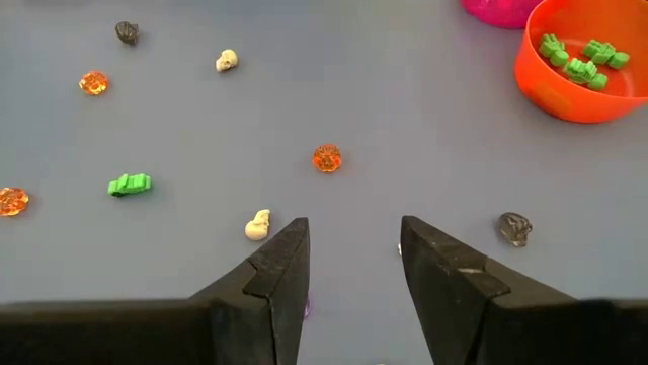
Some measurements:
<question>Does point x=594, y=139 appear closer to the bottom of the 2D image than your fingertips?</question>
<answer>No.</answer>
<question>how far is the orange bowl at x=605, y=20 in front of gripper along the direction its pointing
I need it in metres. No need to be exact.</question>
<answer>The orange bowl at x=605, y=20 is 0.22 m ahead.</answer>
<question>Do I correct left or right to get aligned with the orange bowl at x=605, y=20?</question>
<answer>right</answer>
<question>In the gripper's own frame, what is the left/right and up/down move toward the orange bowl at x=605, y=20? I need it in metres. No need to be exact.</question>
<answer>It's 0.24 m to the right and 0.09 m up in the gripper's frame.</answer>
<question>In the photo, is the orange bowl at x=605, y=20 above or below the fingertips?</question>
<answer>In the photo, the orange bowl at x=605, y=20 is above the fingertips.</answer>
